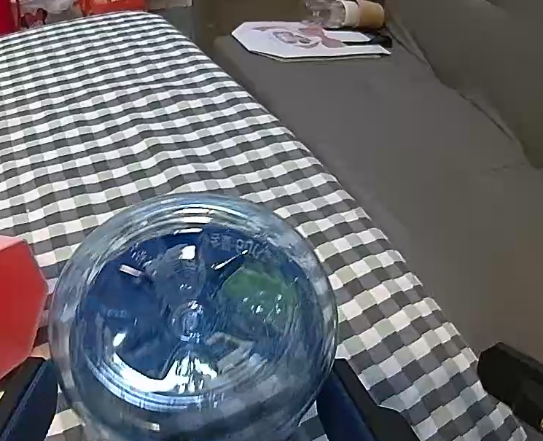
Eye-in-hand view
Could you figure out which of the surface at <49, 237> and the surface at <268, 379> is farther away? surface at <49, 237>
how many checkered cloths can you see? there's one checkered cloth.
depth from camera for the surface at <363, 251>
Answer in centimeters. 26.4
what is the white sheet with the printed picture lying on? it's lying on the grey surface beside the table.
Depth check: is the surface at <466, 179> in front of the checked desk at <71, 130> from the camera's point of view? no
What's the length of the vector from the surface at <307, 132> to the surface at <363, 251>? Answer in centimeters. 48.4
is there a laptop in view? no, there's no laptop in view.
